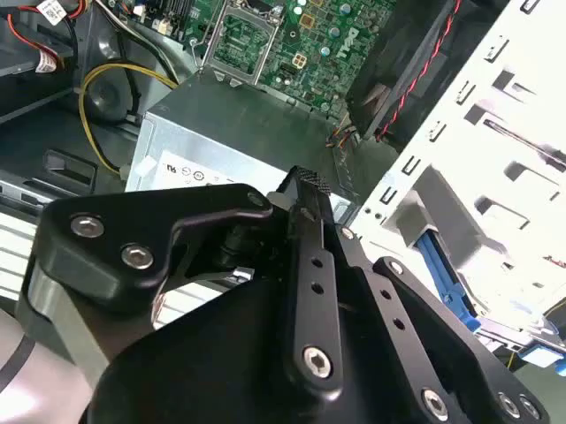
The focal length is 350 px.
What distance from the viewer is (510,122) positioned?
342 millimetres

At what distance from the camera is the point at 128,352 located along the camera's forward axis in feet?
0.192

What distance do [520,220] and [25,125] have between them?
0.499 metres

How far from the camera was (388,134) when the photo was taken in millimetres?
202

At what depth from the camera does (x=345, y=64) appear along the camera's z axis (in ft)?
1.022

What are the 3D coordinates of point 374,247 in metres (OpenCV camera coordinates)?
(0.118, 0.047, 0.444)

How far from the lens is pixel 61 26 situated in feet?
0.984

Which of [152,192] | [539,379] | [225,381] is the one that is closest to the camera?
[225,381]

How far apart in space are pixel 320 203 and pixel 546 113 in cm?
32.8

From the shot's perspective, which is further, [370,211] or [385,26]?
[385,26]

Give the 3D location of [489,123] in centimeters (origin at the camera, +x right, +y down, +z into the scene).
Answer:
(19.3, -8.1, 32.3)

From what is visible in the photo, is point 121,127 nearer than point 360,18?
No

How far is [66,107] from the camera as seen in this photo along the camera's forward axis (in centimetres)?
33.3

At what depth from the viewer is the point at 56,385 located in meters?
0.400

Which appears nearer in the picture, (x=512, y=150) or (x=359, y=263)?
(x=359, y=263)

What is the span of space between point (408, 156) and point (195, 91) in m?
0.158

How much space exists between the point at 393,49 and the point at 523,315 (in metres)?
0.262

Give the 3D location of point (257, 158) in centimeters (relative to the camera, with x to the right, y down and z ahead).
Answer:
(-1.4, -3.2, 21.5)

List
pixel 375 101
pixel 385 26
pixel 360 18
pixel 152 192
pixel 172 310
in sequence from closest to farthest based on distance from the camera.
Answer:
pixel 152 192 < pixel 375 101 < pixel 385 26 < pixel 360 18 < pixel 172 310

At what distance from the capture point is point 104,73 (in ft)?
1.084

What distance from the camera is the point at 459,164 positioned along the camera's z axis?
1.216ft

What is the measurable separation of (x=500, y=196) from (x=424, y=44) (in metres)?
0.283

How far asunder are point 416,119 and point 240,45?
0.186 m
